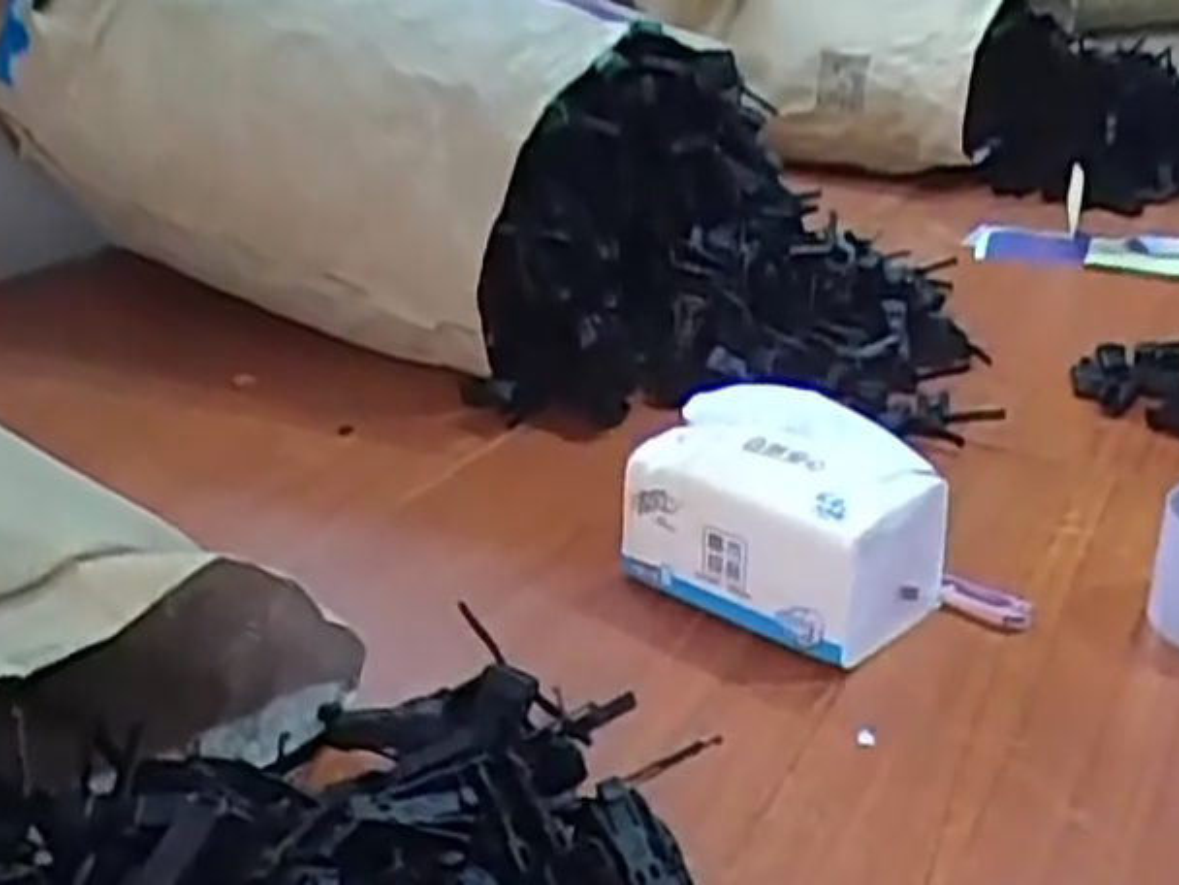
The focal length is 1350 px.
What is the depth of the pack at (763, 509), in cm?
65.4
